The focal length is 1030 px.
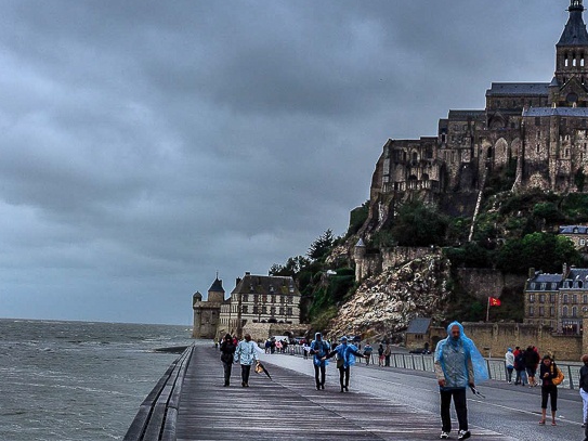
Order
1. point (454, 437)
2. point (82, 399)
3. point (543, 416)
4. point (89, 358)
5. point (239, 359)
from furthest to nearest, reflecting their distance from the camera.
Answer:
point (89, 358) > point (82, 399) > point (239, 359) > point (543, 416) > point (454, 437)

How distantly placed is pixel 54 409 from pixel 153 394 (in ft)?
35.3

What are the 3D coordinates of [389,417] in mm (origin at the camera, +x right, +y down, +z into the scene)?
(1601, 3315, 17280)

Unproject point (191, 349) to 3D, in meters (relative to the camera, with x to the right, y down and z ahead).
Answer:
(-7.70, 9.67, 77.84)

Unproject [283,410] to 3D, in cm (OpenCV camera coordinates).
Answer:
(-19, 338, 1843)

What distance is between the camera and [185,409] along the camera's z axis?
718 inches

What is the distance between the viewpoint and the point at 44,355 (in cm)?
7356

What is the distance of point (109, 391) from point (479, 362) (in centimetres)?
2776

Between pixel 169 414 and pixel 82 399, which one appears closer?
pixel 169 414

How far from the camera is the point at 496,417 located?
1883 cm

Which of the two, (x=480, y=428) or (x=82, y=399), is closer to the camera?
(x=480, y=428)

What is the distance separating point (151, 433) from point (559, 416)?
1006 cm

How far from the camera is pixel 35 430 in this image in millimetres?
25717

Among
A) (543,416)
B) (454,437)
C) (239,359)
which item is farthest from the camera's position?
(239,359)

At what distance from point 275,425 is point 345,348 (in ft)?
30.8

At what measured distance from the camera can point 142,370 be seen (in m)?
56.9

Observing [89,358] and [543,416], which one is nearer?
[543,416]

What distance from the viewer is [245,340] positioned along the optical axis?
84.5ft

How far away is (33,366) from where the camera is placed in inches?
2289

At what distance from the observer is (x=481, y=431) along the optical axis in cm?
1506

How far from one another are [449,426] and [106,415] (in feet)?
58.4

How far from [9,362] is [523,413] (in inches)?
1906

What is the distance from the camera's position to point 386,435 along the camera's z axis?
14314 mm
